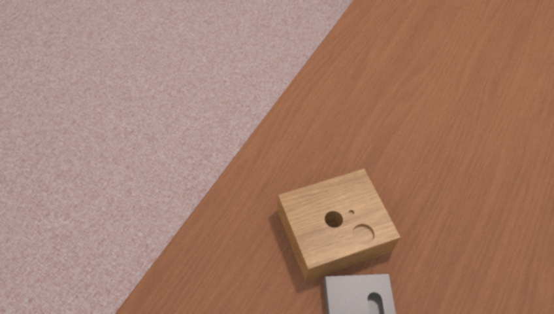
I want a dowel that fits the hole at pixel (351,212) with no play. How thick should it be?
approximately 0.8 cm
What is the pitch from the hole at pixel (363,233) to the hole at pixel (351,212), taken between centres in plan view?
approximately 3.4 cm
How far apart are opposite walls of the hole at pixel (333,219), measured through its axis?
approximately 2.5 cm
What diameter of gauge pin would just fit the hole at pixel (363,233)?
approximately 2.9 cm
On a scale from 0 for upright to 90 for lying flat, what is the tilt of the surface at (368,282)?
approximately 90°
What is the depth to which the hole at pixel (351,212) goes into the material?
approximately 0.4 cm
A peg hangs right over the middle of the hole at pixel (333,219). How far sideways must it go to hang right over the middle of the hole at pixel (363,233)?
approximately 4.3 cm
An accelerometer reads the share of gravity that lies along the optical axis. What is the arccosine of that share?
approximately 33°
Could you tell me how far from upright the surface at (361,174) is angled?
approximately 90°
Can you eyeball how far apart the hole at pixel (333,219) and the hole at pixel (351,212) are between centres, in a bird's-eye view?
approximately 2.7 cm
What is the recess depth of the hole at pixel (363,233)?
approximately 0.6 cm
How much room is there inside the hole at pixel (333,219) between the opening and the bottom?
approximately 3.1 cm
